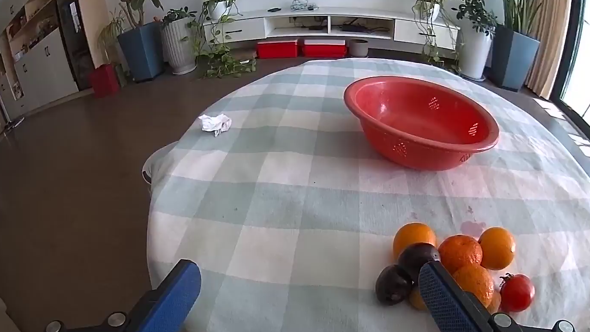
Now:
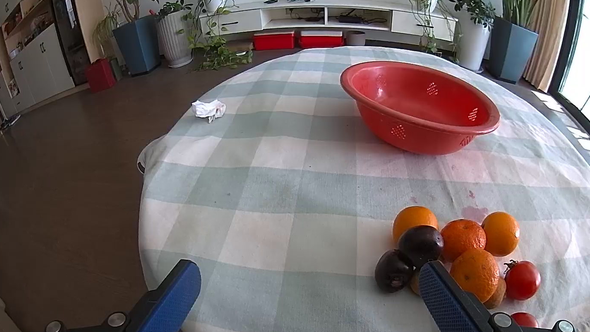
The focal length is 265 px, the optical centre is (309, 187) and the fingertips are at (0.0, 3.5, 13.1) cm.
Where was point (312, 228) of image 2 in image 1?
[316, 243]
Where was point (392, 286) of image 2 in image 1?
[392, 299]
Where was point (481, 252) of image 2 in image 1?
[477, 268]
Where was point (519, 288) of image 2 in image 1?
[514, 301]
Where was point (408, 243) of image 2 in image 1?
[407, 260]
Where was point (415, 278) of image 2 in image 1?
[414, 290]
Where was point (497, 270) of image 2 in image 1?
[492, 284]
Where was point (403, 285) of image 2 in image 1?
[402, 299]
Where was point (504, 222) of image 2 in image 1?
[500, 237]
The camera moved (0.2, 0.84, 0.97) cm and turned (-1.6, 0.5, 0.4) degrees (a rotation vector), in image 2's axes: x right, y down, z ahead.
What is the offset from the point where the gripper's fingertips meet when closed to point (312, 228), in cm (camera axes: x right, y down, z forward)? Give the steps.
In image 1: (316, 243)
Lens distortion: small
Corrected for the turn = (316, 243) rotated by (1.6, -0.5, -0.4) degrees = (314, 235)
Parallax in y = 235 - 228 = 7 px, too small to triangulate
Depth ≈ 21.5 cm
Right of the camera = (x - centre x) · depth / focal length = (312 - 309) · 21.5 / 265 = 0.2 cm
Down from the camera = (y - centre y) · depth / focal length = (228 - 187) · 21.5 / 265 = 3.3 cm
Offset = (right, down, depth) - fingertips = (0.2, 3.3, 21.5) - (0.0, 3.5, 13.1) = (0.2, -0.2, 8.4) cm
Between the fingers? no
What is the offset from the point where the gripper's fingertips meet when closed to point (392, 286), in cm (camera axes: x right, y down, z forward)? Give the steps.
In image 1: (392, 299)
Lens distortion: too large to triangulate
Depth ≈ 16.3 cm
Right of the camera ≈ 5.6 cm
Down from the camera ≈ 6.7 cm
Offset = (right, down, depth) - fingertips = (5.6, 6.7, 16.3) - (0.0, 3.5, 13.1) = (5.6, 3.2, 3.2) cm
Between the fingers? no
